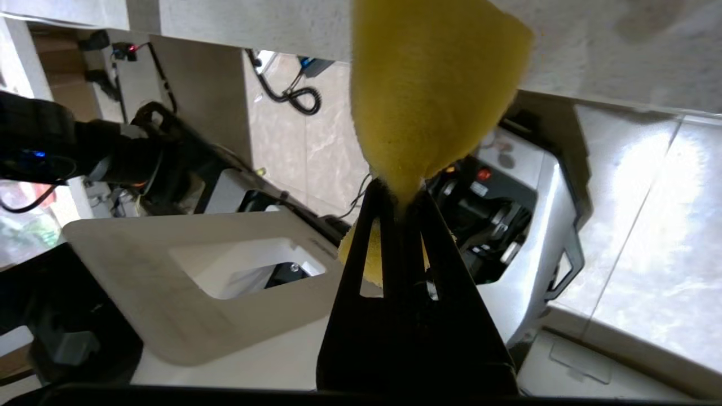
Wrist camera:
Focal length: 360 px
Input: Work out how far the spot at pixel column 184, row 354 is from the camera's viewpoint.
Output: 19.1 centimeters
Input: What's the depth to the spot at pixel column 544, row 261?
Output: 91.2 centimeters
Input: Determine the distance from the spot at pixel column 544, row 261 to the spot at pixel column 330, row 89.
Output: 95.3 centimeters
